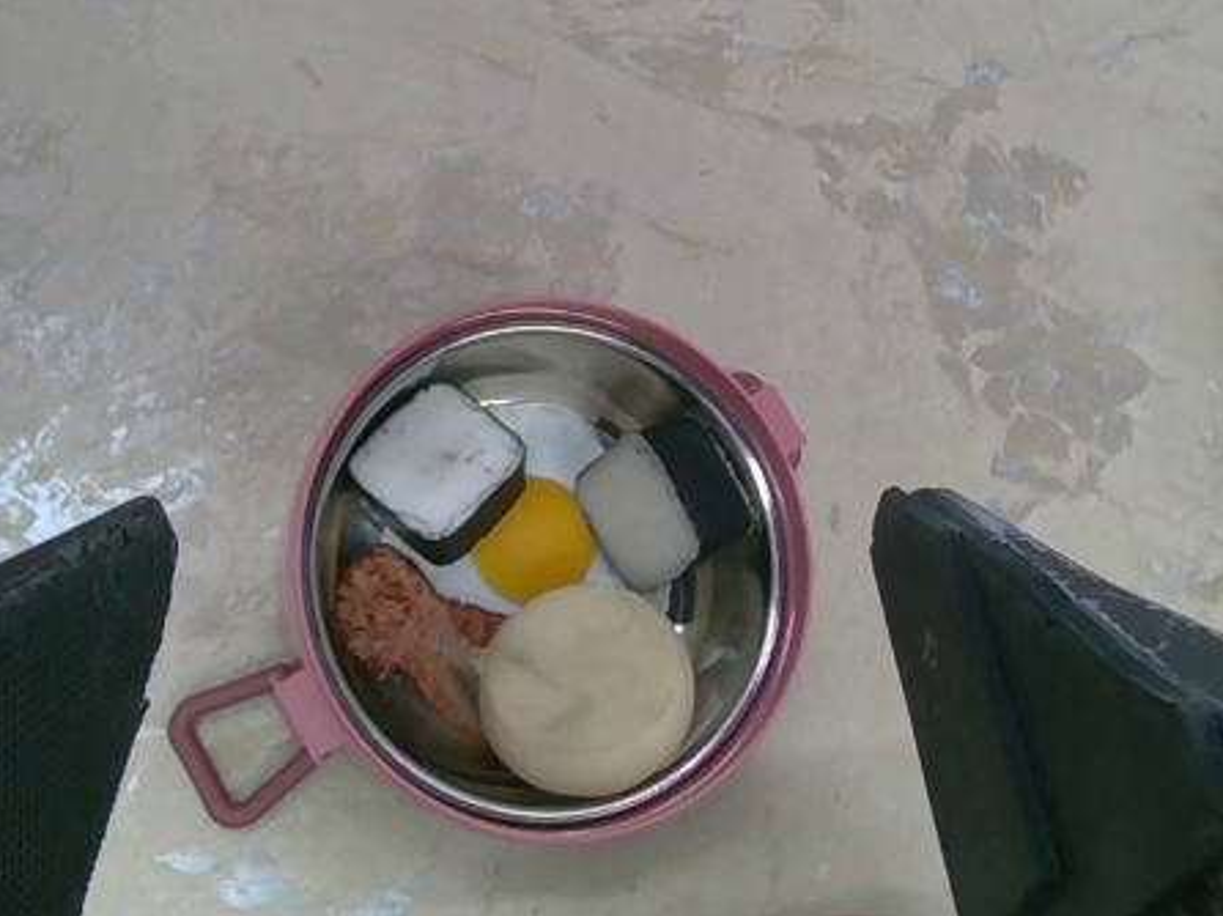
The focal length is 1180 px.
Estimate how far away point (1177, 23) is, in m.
0.538
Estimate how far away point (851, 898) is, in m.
0.374
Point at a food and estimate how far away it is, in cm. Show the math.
Position in the image: (585, 703)
Edges: (481, 692), (692, 692)
Apparent size = 692 - 481 = 211 px
Actual size: about 5.6 cm
Distance from the camera = focal length * actual size / apparent size = 1180 * 5.6 / 211 = 31.3 cm
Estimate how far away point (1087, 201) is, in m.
0.489
